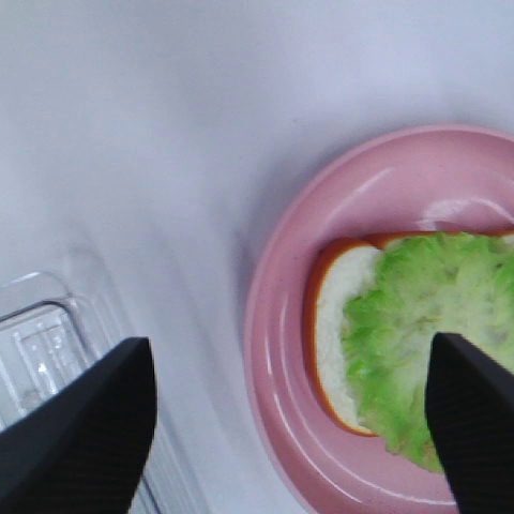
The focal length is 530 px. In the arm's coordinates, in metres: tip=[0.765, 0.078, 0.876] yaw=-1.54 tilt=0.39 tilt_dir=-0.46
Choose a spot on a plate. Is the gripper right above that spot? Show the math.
Plate: pixel (449, 176)
Where the gripper would land: (226, 290)
Gap right in the picture ≈ 0.113 m
Gap up in the picture ≈ 0.061 m
Picture right, in the arm's axes = (cos(yaw), sin(yaw)) = (cos(-1.54), sin(-1.54)) = (0.031, -1.000)
Picture up, in the arm's axes = (-sin(yaw), cos(yaw)) = (1.000, 0.031)
Move = gap right × picture right + gap up × picture up = 0.113 × (0.031, -1.000) + 0.061 × (1.000, 0.031) = (0.065, -0.111) m
New position = tip + move = (0.765, 0.078) + (0.065, -0.111) = (0.830, -0.033) m
Distance to move = √(0.065² + (-0.111)²) = 0.129 m
Lined up (within 0.02 m)? 0.129 ≥ 0.02, so no
